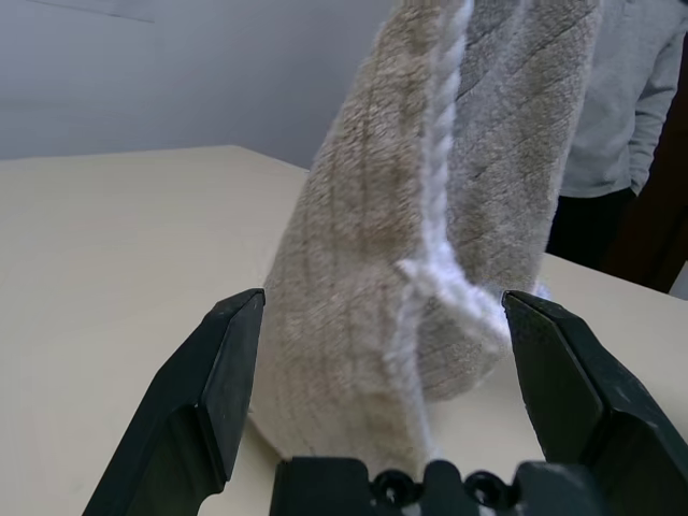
The point at column 146, row 433 is how far from the camera?
[A] 67 mm [B] 43 mm
Answer:
A
Guess how far the point at column 570, row 290 is from the lens.
[A] 1358 mm [B] 618 mm
Answer:
B
How far back from the lens is the point at column 197, row 463?
[A] 78 mm [B] 114 mm
Answer:
A
Verify: the point at column 429, row 39 has smaller depth from the camera than the point at column 384, row 283.
[A] No [B] Yes
Answer:
B
In terms of distance from the camera, does the point at column 129, row 409 exceed the point at column 90, row 261?
[A] Yes [B] No
Answer:
B
